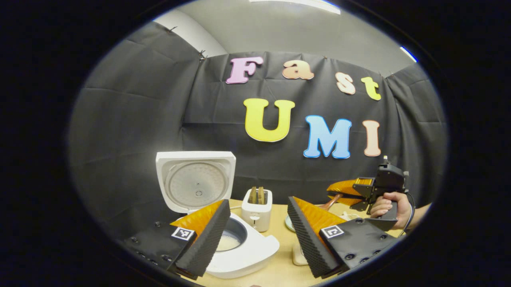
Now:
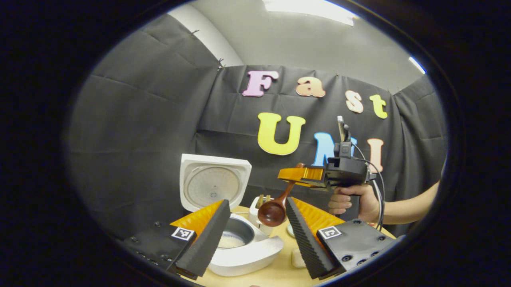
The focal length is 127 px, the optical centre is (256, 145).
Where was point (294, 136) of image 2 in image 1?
[283, 121]
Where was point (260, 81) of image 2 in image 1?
[244, 67]
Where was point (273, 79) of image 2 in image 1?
[257, 65]
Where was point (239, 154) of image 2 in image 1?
[226, 145]
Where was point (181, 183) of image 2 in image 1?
[161, 184]
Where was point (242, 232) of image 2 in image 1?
[235, 231]
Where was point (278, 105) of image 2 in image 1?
[264, 90]
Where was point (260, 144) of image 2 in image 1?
[248, 132]
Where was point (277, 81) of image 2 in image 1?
[262, 66]
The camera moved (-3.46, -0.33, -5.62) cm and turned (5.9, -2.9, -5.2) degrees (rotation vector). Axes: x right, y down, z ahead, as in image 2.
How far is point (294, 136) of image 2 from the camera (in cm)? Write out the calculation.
Match in image 1: (283, 121)
Lens distortion: small
With the camera's turn undone = (283, 121) rotated by (-5.9, 2.9, 5.2) degrees = (291, 137)
Disparity in x = 291 − 294 = -3 px, too small to triangulate
Estimated depth ≈ 89.9 cm
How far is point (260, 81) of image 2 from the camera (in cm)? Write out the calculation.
Match in image 1: (244, 67)
Lens distortion: too large to triangulate
Estimated depth ≈ 104.3 cm
